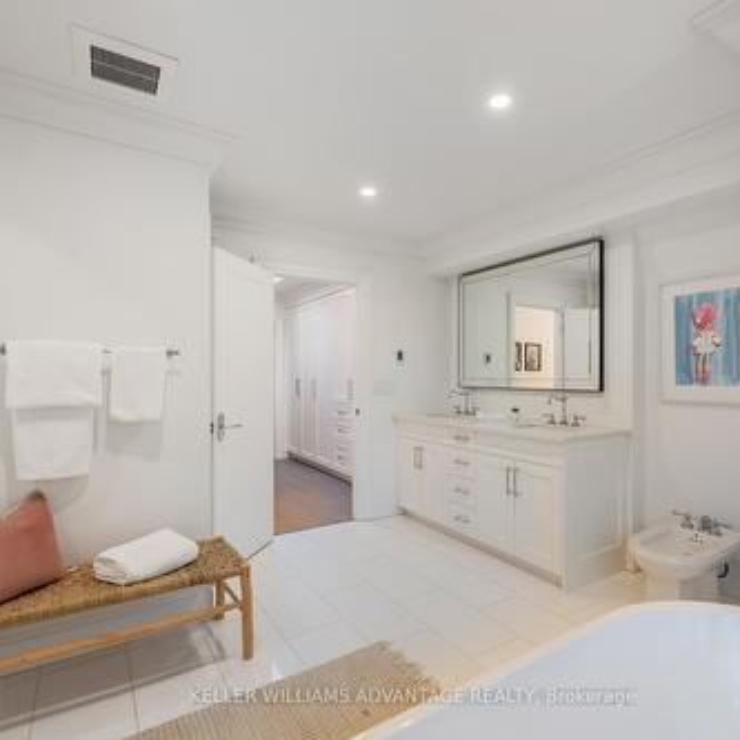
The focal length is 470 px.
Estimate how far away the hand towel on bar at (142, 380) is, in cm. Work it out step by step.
Endpoints: (138, 347), (138, 422)
Physical size ≈ 35.5 cm
Size in the image = 422 - 347 = 75 px
Depth = focal length * physical size / size in the image = 470 * 35.5 / 75 = 222.5 cm
